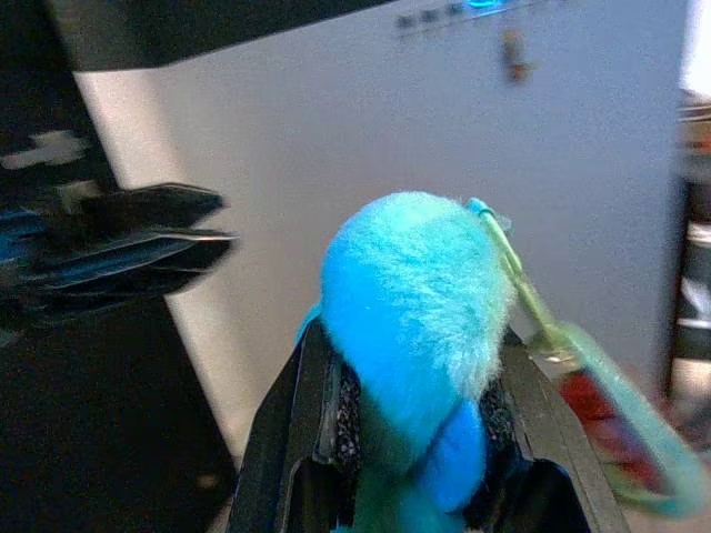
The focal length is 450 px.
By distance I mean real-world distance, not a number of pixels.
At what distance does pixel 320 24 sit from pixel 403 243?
814mm

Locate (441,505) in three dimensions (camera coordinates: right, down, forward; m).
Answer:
(0.015, 0.042, 0.077)

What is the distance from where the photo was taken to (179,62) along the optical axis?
880mm

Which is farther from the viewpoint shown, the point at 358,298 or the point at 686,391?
the point at 686,391

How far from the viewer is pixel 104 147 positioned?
0.83 m

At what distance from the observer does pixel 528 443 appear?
6.9cm

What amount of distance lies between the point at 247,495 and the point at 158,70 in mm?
1012

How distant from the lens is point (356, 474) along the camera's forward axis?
69 millimetres

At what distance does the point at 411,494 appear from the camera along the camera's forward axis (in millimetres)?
79

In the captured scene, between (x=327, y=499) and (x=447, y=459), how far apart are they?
21 mm

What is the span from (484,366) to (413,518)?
3.0 cm

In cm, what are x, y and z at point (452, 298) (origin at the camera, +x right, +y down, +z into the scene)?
(1.6, 0.6, 7.6)

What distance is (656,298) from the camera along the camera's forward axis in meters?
0.81

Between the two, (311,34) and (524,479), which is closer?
(524,479)

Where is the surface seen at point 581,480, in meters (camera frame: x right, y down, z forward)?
(0.033, 0.032, 0.065)

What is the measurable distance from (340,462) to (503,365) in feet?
0.11

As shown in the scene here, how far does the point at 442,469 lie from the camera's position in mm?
76

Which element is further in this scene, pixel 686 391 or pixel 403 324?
pixel 686 391

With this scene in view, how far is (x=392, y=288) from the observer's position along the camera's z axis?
0.251 feet

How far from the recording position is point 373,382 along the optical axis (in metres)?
0.08
